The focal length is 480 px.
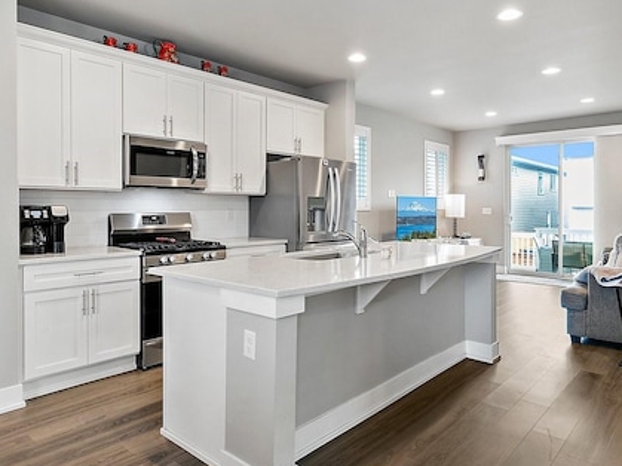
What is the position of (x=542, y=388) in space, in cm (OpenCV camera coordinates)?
(156, 104, 319)

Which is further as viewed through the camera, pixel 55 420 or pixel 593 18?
pixel 593 18

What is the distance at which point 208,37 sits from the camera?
4115 mm

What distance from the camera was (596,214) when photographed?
7118 mm

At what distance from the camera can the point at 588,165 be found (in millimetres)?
7267

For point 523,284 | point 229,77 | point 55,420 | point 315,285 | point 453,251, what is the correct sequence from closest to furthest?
point 315,285, point 55,420, point 453,251, point 229,77, point 523,284

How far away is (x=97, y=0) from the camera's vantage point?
134 inches

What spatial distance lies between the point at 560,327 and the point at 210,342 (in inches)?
156

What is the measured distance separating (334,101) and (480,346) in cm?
313

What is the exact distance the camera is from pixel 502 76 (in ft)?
16.8

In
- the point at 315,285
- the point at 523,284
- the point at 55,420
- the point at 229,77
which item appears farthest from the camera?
the point at 523,284

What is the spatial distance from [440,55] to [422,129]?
344 centimetres

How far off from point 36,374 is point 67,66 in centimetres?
209

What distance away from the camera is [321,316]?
2473mm

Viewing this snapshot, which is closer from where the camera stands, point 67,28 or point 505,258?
point 67,28

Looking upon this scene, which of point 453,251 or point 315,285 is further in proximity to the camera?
point 453,251

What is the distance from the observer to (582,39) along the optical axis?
13.1 feet

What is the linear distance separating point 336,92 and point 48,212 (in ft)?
10.7

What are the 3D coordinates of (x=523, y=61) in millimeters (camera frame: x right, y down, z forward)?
(2098, -1692, 4608)

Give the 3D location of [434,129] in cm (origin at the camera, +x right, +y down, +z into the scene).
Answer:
(214, -179, 817)

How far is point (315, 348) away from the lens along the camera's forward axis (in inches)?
96.9

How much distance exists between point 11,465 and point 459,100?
5917 millimetres

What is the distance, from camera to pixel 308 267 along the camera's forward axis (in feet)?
8.38
